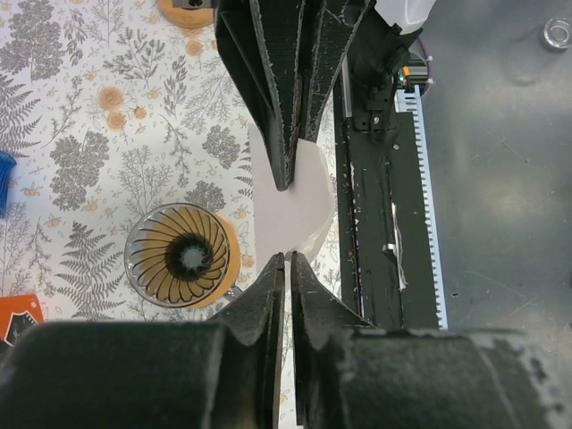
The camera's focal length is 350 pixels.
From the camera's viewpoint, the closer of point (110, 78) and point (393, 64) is point (393, 64).
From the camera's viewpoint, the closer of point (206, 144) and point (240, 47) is point (240, 47).
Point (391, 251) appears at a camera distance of 54 centimetres.
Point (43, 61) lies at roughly 57 centimetres from the camera.
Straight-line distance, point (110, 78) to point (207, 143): 20 centimetres.
